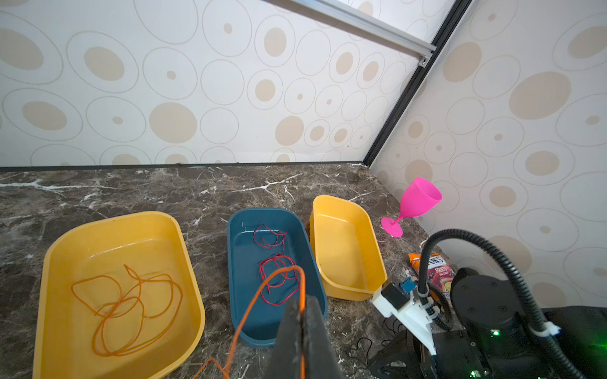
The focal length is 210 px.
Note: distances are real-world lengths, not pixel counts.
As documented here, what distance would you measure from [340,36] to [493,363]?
26.04 inches

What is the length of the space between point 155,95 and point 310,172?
18.61 inches

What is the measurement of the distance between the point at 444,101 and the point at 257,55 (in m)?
0.61

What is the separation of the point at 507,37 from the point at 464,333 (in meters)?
0.71

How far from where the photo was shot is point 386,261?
567 mm

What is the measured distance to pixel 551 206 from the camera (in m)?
0.52

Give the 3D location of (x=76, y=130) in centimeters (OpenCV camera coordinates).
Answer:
(-48.6, -11.9, 45.8)

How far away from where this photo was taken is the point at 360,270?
51.4 cm

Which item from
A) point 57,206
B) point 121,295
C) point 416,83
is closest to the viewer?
point 121,295

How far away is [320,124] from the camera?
0.74 meters

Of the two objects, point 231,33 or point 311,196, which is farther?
point 311,196

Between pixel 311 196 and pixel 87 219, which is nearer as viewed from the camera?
pixel 87 219

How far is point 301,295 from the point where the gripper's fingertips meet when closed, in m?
0.006

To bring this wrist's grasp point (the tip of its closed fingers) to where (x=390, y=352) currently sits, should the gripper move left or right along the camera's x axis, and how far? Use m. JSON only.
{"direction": "right", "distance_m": 0.133}

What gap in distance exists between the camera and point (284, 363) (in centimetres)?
6.2

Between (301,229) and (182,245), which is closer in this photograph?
(182,245)

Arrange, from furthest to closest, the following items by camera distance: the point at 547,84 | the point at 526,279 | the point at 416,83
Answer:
the point at 416,83 → the point at 526,279 → the point at 547,84

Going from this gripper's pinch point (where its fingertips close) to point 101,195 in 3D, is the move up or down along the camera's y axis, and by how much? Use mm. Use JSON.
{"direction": "up", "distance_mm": 38}

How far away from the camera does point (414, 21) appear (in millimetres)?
625

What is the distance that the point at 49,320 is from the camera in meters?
0.26

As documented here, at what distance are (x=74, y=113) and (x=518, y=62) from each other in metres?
1.05

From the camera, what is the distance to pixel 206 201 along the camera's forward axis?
522 millimetres

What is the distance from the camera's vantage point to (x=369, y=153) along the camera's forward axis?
3.111 ft

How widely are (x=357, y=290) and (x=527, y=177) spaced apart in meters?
0.55

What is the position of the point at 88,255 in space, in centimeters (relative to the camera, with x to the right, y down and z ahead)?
(-35.2, 10.3, 35.2)

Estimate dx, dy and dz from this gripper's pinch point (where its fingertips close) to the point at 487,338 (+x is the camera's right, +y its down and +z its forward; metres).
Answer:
(0.194, 0.093, 0.125)

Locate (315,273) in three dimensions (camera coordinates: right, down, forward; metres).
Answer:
(0.029, 0.150, 0.404)
